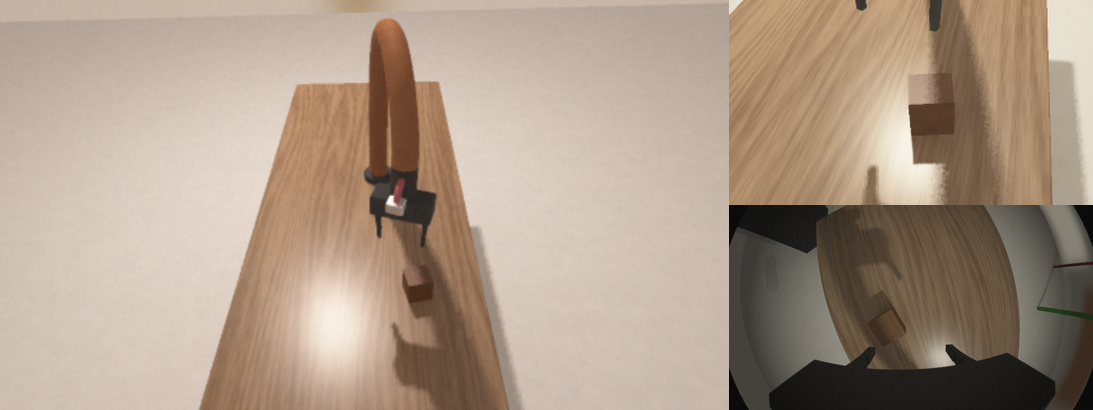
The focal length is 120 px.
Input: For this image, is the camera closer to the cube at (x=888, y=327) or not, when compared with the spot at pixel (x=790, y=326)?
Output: yes
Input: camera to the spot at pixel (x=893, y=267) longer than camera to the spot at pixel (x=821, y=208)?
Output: no
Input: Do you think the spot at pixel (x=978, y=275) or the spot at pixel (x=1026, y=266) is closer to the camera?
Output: Looking at the spot at pixel (x=978, y=275) and the spot at pixel (x=1026, y=266), what sits nearer the lens is the spot at pixel (x=978, y=275).
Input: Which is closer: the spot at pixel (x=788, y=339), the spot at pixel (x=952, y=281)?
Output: The nearer to the camera, of the spot at pixel (x=788, y=339) and the spot at pixel (x=952, y=281), is the spot at pixel (x=952, y=281).
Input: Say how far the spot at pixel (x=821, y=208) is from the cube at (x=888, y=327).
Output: The Euclidean distance from the spot at pixel (x=821, y=208) to the cube at (x=888, y=327) measures 149 cm.
